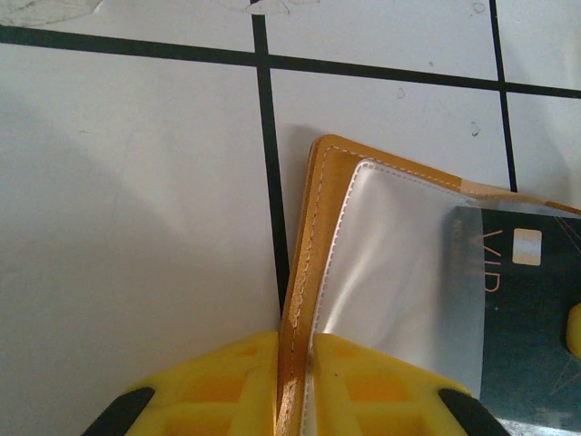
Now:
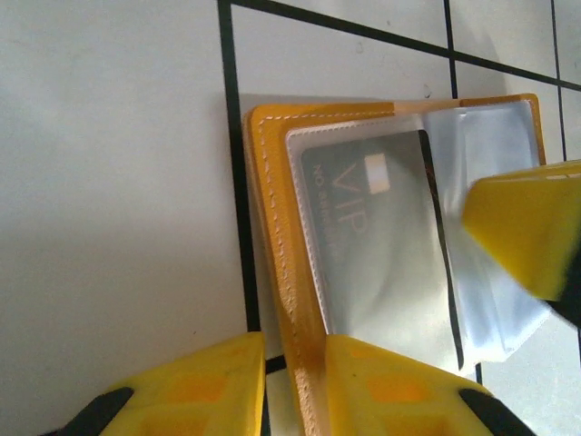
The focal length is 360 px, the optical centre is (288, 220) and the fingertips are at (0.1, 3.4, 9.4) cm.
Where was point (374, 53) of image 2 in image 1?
[416, 96]
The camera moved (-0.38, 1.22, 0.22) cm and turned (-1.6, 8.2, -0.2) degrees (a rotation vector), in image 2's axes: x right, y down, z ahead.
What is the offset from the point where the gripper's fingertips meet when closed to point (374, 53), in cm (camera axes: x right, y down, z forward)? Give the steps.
In image 1: (416, 96)
Lens distortion: small
With the camera's turn undone = (416, 96) rotated by (1.6, -8.2, 0.2) degrees = (362, 90)
Shift in y = 90 - 53 = 37 px
Pixels from centre = 90 - 220 = -130 px
Depth = (focal length × move down - pixels from centre × move ahead) / shift = (360 × 1.22 - (-130) × 0.22) / 37 = (439.2 - (-28.6)) / 37 = 467.8 / 37 = 12.6 cm
Right of the camera = (x - centre x) × depth / focal length = (374 - 288) × 12.6 / 360 = 3.0 cm
Down from the camera = (y - centre y) × depth / focal length = (53 - 220) × 12.6 / 360 = -5.8 cm
From the fingertips = (right, down, depth) - fingertips = (3.0, -5.8, 12.6) - (0.1, 3.4, 9.4) = (2.9, -9.2, 3.2) cm
Would closing now pinch that exact spot? no
